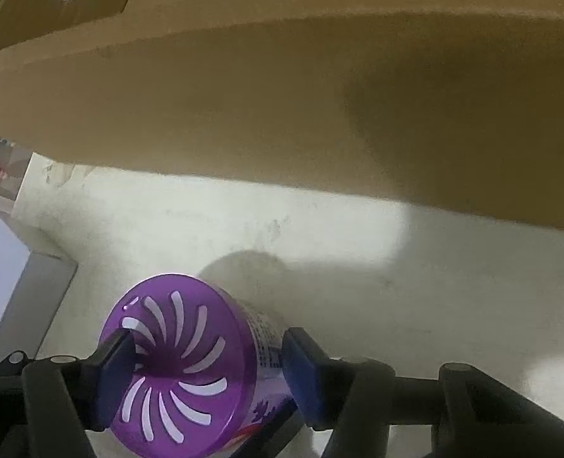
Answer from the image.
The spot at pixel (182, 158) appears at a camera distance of 21 centimetres.
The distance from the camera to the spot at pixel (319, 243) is 20 centimetres.
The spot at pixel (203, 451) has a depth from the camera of 12 centimetres.
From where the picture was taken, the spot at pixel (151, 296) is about 14 centimetres away.
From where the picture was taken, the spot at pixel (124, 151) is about 22 centimetres away.
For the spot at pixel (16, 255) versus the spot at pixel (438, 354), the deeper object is the spot at pixel (16, 255).
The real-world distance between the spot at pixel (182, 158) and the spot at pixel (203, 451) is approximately 13 centimetres.
